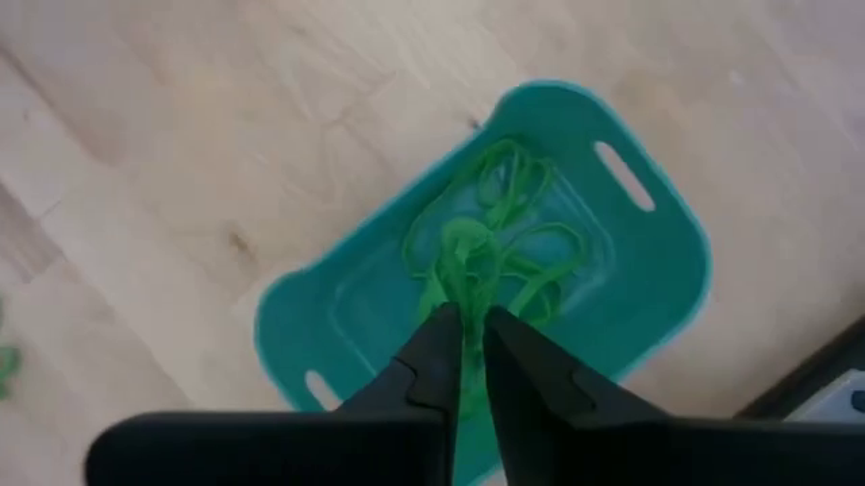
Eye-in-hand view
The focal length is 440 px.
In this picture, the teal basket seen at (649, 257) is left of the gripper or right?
right

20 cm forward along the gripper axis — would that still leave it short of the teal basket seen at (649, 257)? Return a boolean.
false

